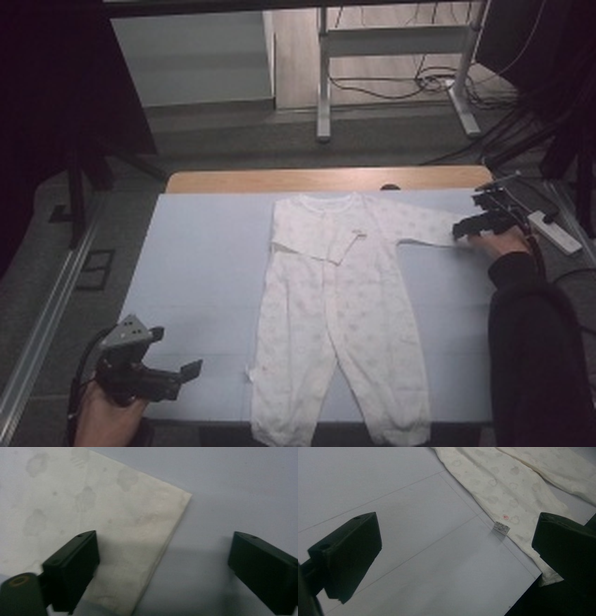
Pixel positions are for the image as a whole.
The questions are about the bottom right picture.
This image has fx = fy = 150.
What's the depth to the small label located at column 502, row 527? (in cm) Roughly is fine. ~19 centimetres
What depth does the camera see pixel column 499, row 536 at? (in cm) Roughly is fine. ~20 centimetres
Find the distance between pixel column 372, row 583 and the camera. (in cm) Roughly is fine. ~15 centimetres
